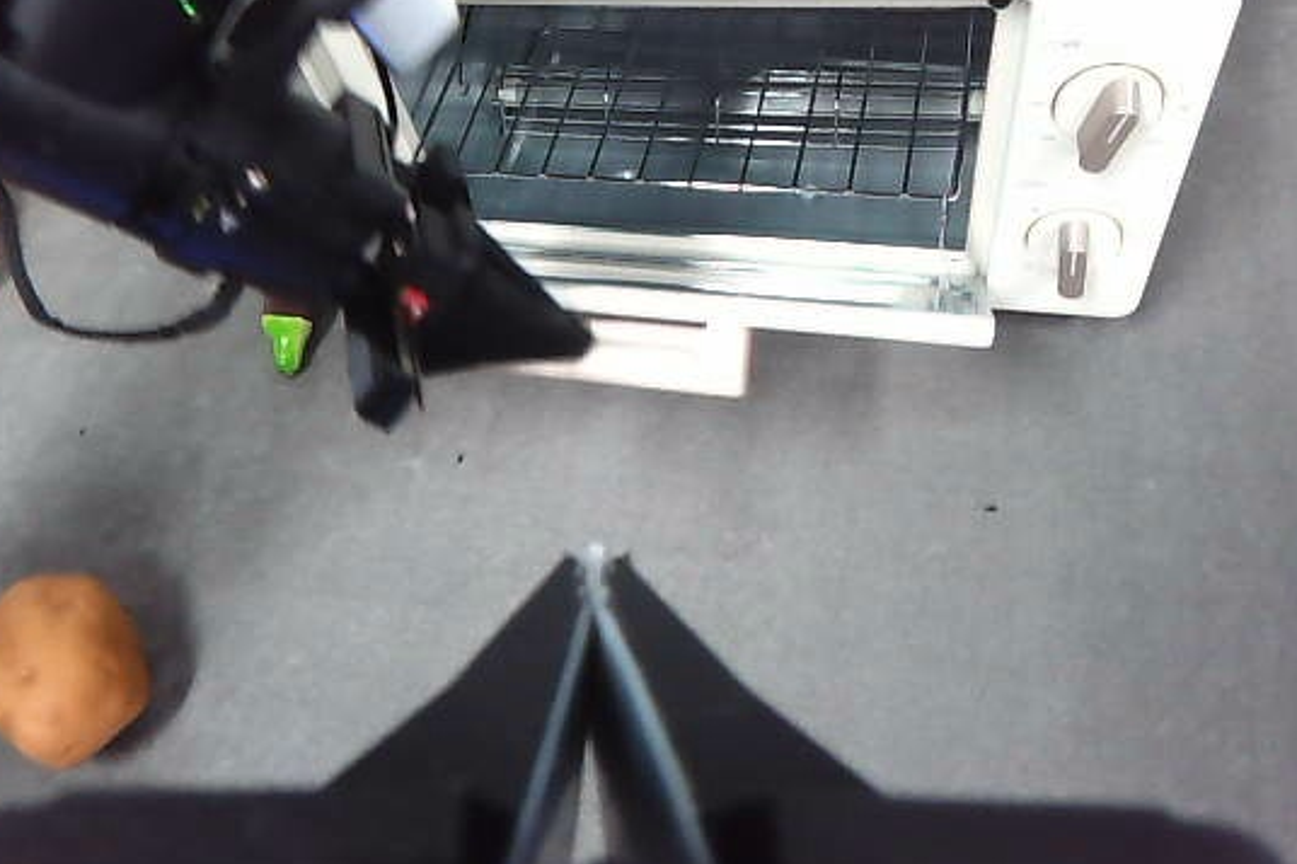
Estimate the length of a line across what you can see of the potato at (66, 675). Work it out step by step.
Actual span ≈ 8.3 cm
Opposite edges: (0, 592), (118, 739)
Span in the image = √((118 − 0)² + (739 − 592)²) = 189 px
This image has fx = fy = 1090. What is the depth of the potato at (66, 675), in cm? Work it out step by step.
Distance = focal length × actual span ÷ span in the image = 1090 × 8.3 ÷ 189 = 47.9 cm
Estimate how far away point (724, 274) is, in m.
0.532
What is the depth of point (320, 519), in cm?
53.1
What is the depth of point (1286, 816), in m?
0.398
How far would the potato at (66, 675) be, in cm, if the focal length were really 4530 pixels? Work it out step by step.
Distance = focal length × actual span ÷ span in the image = 4530 × 8.3 ÷ 189 = 198.9 cm
